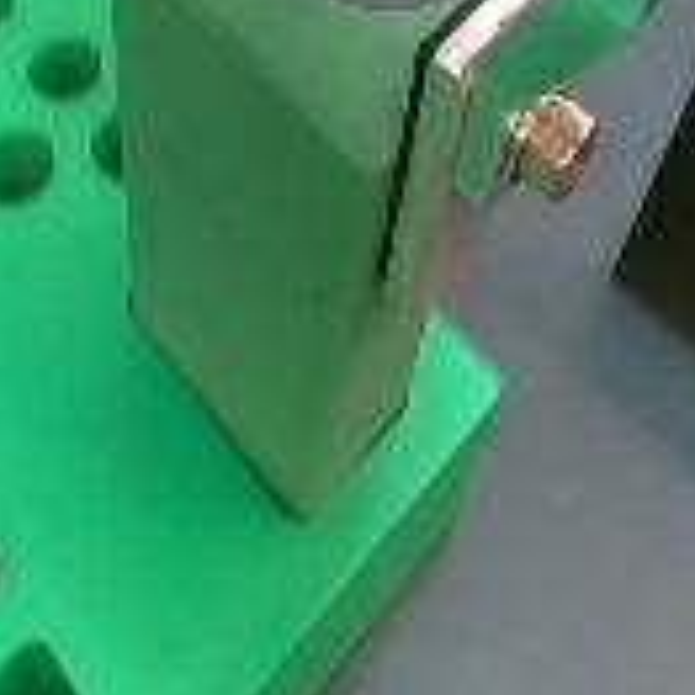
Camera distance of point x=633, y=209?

about 12.0 in

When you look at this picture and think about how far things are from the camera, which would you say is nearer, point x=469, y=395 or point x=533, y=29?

point x=533, y=29

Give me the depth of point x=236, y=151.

about 5.2 in

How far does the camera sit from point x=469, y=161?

about 4.4 in

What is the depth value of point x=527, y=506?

about 9.7 in

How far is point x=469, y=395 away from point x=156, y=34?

about 4.0 in

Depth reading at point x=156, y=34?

about 5.2 in

